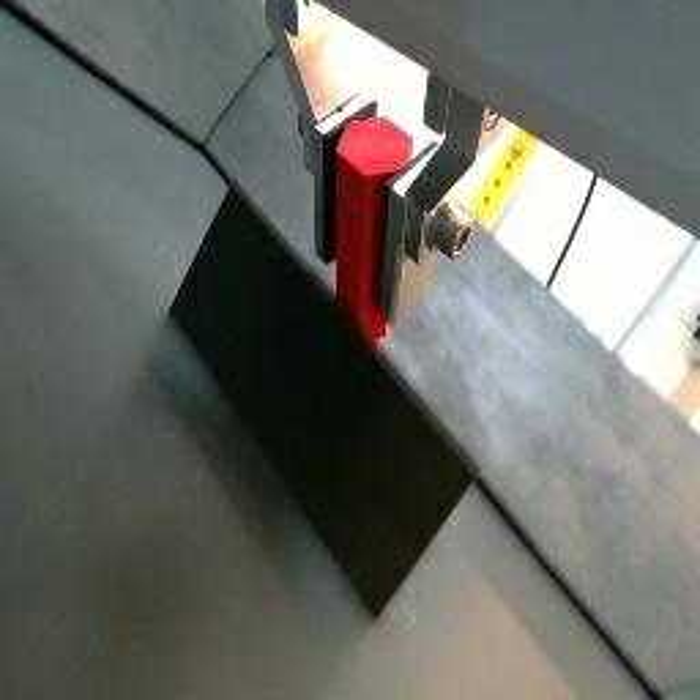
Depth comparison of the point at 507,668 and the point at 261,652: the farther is the point at 507,668.
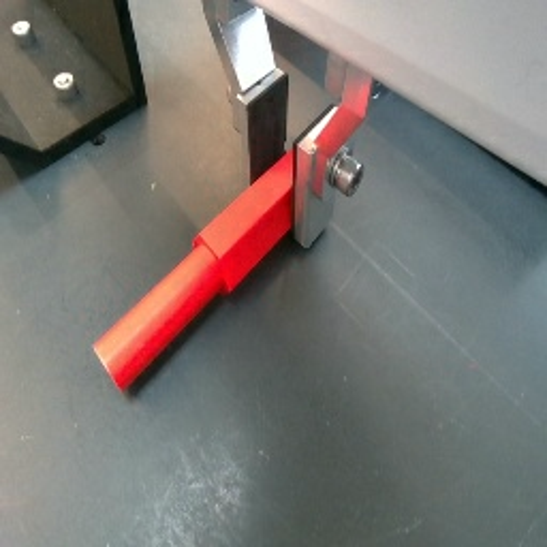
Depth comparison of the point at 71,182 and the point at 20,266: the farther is the point at 71,182.
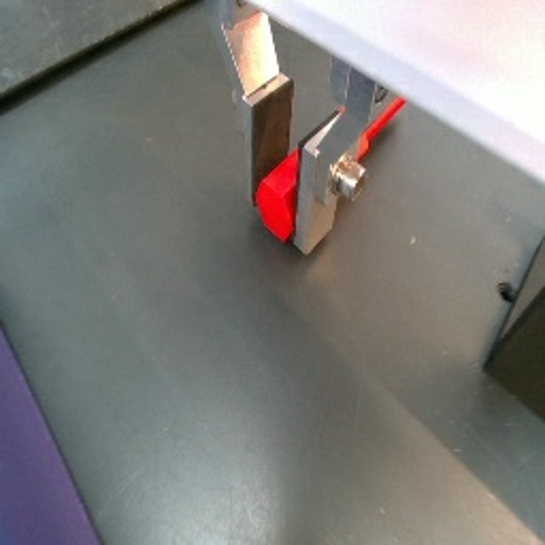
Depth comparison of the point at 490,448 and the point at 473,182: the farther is the point at 473,182.
